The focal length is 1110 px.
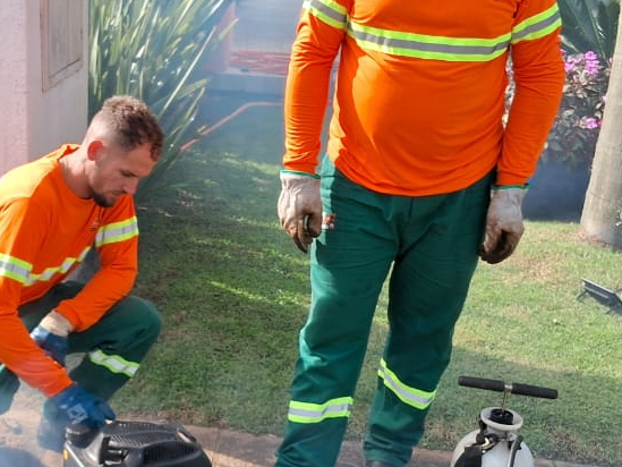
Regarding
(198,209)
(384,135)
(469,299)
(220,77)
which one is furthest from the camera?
(220,77)

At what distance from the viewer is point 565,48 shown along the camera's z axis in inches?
360

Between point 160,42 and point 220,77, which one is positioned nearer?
point 160,42

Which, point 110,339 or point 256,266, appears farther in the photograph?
point 256,266

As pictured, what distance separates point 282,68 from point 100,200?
10.4m

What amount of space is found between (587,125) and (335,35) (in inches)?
186

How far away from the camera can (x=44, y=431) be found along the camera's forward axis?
12.9 ft

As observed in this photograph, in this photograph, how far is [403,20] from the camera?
3.38 m

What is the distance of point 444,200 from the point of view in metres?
3.58

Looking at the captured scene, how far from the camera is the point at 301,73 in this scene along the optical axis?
138 inches

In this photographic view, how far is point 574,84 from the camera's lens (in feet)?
26.9

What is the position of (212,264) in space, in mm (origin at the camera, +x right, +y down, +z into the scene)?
(-553, 174, 6232)

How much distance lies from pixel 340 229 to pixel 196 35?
4645 millimetres

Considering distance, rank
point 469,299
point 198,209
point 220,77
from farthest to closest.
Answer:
point 220,77 → point 198,209 → point 469,299

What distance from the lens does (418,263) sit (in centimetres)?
368

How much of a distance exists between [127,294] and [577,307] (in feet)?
9.65

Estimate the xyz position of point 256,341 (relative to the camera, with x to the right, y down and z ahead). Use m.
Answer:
(-0.25, 0.50, 5.18)

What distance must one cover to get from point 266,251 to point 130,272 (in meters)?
2.71

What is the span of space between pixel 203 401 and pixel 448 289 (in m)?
1.29

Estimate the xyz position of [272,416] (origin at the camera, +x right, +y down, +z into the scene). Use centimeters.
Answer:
(-15, 73, 444)

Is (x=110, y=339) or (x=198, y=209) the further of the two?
(x=198, y=209)

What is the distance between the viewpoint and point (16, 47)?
4380 millimetres

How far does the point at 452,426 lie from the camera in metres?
4.54
